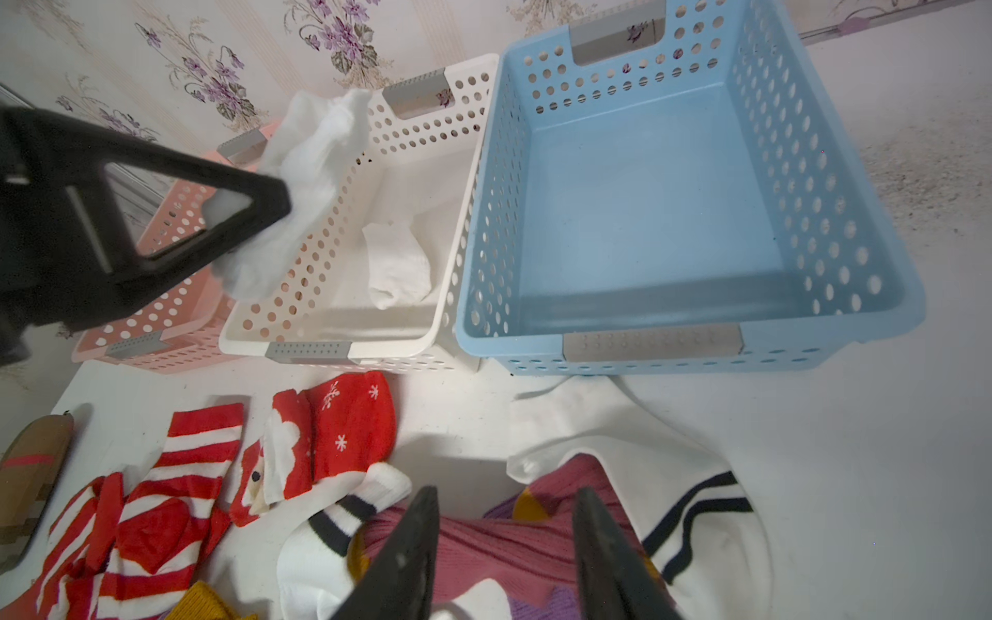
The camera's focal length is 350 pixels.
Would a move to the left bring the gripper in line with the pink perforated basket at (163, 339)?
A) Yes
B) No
A) Yes

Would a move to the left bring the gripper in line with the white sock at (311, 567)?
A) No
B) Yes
B) Yes

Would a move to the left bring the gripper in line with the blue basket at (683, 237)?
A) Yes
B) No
B) No

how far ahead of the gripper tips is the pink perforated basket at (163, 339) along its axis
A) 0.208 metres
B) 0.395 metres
A) 0.208 metres

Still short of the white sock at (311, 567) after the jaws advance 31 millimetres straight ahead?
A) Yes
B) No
A) Yes

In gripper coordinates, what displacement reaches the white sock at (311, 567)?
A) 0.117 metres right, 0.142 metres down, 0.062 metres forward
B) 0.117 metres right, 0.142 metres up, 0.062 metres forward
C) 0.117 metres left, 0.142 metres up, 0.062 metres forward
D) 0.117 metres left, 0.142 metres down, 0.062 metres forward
D) 0.117 metres left, 0.142 metres down, 0.062 metres forward

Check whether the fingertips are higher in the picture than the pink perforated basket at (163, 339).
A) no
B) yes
A) no

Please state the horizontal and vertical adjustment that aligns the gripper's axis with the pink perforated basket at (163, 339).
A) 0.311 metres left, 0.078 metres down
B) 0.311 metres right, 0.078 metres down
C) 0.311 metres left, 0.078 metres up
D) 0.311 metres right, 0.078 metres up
A) 0.311 metres left, 0.078 metres down

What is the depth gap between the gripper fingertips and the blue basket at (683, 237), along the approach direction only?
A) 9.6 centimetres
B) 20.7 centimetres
B) 20.7 centimetres

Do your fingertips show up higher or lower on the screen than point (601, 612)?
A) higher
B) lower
A) higher

